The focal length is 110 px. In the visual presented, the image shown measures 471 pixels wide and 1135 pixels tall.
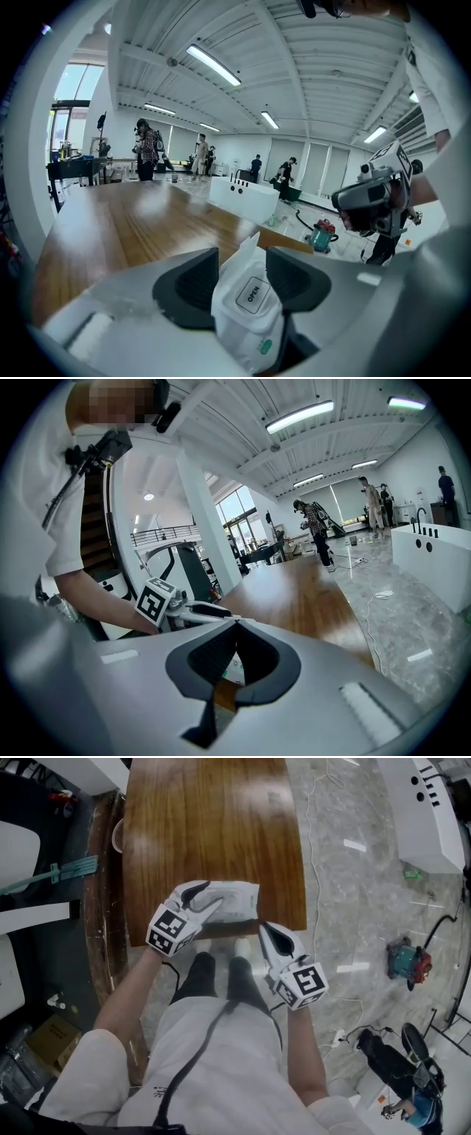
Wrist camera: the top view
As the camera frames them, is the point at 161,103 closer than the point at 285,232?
No

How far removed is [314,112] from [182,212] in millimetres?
3898

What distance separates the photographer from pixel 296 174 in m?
4.426

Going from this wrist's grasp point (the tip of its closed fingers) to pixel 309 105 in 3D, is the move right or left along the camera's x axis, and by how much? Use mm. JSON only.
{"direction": "right", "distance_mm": 1852}

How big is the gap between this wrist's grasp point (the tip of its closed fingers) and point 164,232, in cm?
26.4

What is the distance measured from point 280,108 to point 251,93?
1.017 metres

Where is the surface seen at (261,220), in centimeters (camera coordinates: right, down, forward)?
(44.1, 53.4, 207.6)

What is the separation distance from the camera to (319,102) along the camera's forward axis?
1.900m

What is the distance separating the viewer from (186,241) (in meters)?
0.253

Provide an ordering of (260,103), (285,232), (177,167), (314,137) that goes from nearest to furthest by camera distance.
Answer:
(285,232)
(260,103)
(314,137)
(177,167)

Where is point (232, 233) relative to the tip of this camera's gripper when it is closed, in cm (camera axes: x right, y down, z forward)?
(-2.7, 7.0, 21.4)

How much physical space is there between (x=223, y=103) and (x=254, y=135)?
2.332 m

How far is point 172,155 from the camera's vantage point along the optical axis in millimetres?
5115

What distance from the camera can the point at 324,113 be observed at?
2246 millimetres

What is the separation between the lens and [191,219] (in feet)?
1.164

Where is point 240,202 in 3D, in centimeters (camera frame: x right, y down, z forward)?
(3.5, 19.3, 227.2)

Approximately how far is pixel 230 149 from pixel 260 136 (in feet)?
5.383

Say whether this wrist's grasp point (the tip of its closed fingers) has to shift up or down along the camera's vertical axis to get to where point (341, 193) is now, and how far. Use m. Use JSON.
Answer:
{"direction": "up", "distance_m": 0.053}

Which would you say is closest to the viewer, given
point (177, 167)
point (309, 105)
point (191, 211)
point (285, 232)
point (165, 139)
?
point (191, 211)

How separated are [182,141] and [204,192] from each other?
13.098 ft

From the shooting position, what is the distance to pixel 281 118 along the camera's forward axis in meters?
3.270

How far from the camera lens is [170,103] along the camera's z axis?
291.0 centimetres

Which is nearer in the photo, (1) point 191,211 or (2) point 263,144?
(1) point 191,211

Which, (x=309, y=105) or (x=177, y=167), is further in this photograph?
(x=177, y=167)

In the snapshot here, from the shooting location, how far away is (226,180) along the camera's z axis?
7.865 feet

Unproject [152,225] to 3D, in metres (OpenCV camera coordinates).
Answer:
(-0.252, 0.097, 0.272)

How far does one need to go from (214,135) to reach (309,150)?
4828 millimetres
